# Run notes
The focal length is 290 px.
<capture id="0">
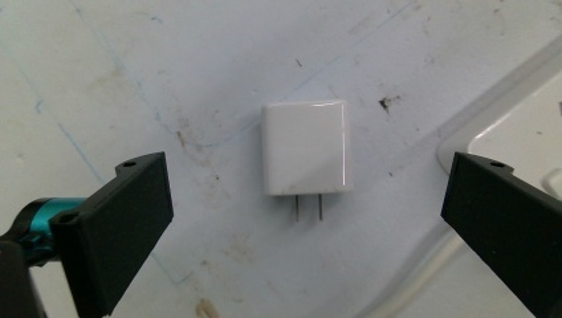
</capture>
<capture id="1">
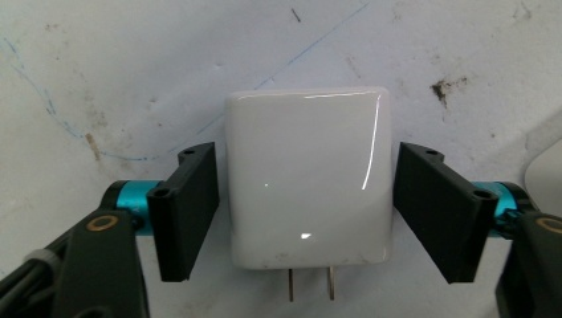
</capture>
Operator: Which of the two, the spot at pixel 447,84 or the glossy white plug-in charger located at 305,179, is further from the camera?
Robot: The spot at pixel 447,84.
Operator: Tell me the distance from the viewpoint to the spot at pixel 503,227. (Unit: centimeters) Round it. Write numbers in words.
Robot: Seven centimetres.
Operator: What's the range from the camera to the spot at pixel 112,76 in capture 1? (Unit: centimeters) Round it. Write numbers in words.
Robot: Ten centimetres.
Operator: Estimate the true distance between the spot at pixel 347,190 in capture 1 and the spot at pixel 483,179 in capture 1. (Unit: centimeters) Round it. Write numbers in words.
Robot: Six centimetres.
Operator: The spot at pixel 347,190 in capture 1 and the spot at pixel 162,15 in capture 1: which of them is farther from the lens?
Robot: The spot at pixel 162,15 in capture 1.
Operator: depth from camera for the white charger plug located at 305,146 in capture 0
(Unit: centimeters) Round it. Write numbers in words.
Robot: Fifteen centimetres.
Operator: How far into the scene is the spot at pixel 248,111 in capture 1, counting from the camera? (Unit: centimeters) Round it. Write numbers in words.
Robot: Nine centimetres.
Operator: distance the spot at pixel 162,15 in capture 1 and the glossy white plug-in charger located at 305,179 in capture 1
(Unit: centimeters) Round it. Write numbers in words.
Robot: Eight centimetres.
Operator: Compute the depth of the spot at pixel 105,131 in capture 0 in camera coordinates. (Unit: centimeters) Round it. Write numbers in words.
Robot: Eighteen centimetres.
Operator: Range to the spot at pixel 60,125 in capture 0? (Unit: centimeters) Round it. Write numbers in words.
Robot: Eighteen centimetres.
